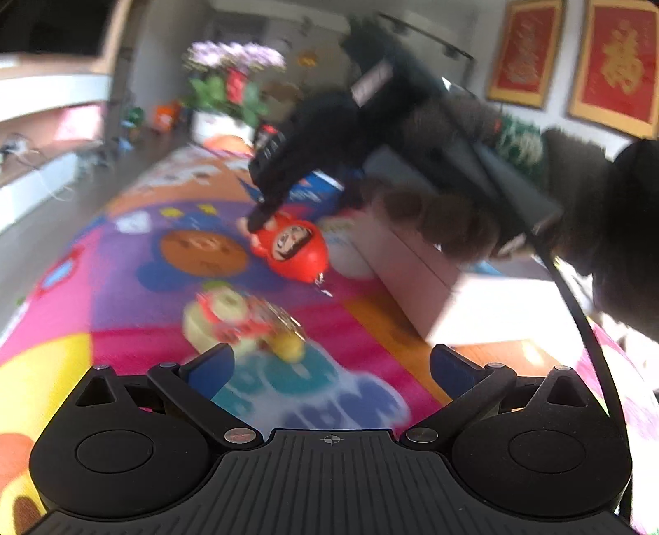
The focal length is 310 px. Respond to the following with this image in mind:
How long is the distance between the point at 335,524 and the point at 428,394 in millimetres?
173

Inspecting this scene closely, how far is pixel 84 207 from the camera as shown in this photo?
48.42 inches

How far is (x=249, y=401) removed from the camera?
15.2 centimetres

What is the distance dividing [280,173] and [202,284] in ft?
0.34

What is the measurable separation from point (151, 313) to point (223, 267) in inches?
3.46

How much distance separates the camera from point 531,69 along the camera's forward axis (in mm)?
1449

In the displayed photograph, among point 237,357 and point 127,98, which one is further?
point 127,98

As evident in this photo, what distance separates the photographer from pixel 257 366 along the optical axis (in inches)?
6.94

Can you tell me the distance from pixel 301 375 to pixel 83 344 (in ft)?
0.44

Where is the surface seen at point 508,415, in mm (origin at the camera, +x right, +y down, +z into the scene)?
(44, 36, 61)

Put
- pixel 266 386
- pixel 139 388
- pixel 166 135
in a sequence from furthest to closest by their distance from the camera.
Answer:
pixel 166 135 > pixel 266 386 > pixel 139 388

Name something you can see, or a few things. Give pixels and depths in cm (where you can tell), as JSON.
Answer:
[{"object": "colourful play mat", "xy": [123, 288], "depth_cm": 18.3}, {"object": "furry sleeve", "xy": [453, 205]}, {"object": "yellow bell", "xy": [288, 347], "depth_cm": 18.3}, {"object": "red doll keychain", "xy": [295, 251], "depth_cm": 25.0}, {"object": "open pale cardboard box", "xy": [416, 280], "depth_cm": 25.8}]

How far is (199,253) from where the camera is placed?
10.07 inches

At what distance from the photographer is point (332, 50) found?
3.98 metres

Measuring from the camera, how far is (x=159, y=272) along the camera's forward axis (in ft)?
0.70

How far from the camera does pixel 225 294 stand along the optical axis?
183 millimetres

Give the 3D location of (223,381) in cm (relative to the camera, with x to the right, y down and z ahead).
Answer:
(-4.3, 4.5, 11.6)

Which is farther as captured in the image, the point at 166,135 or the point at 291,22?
the point at 291,22
